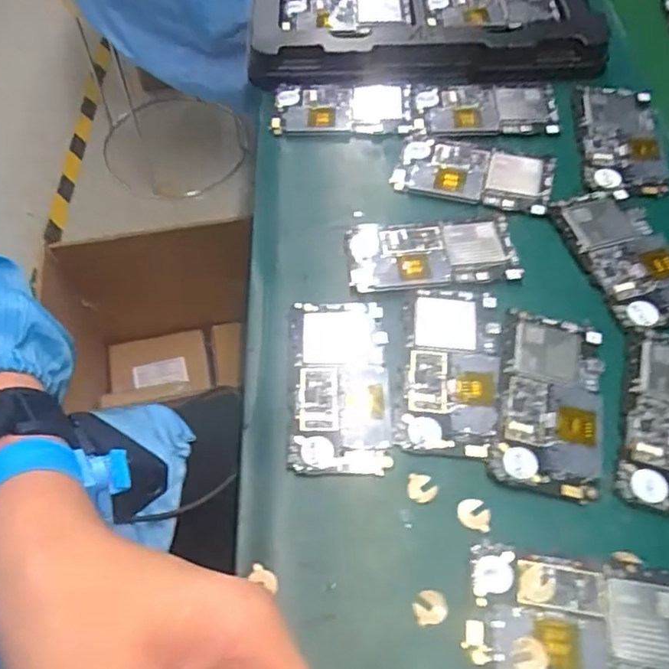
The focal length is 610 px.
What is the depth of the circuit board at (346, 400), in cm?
41.4
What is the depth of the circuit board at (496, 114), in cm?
55.0
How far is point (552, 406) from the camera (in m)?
0.40
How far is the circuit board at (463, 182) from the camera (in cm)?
50.8
